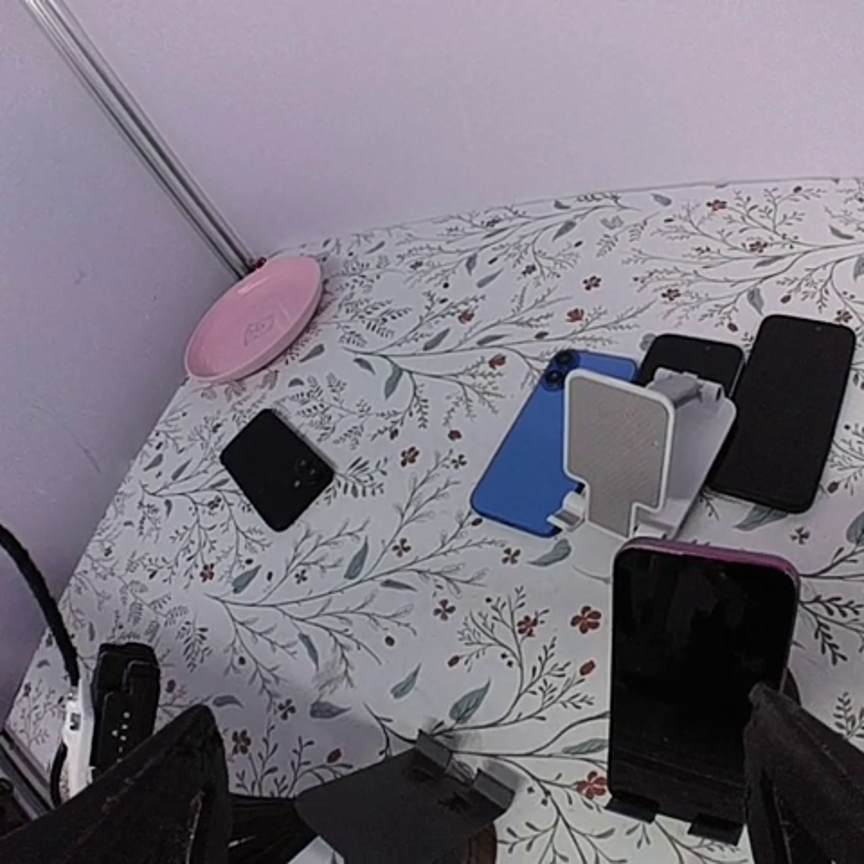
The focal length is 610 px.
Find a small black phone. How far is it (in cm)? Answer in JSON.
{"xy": [279, 468], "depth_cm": 51.7}
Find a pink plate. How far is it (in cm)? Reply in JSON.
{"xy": [256, 319], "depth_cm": 70.9}
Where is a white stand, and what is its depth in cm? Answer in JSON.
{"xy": [629, 441], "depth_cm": 30.6}
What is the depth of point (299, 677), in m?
0.388
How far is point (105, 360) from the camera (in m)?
0.680
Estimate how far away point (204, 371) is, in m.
0.668
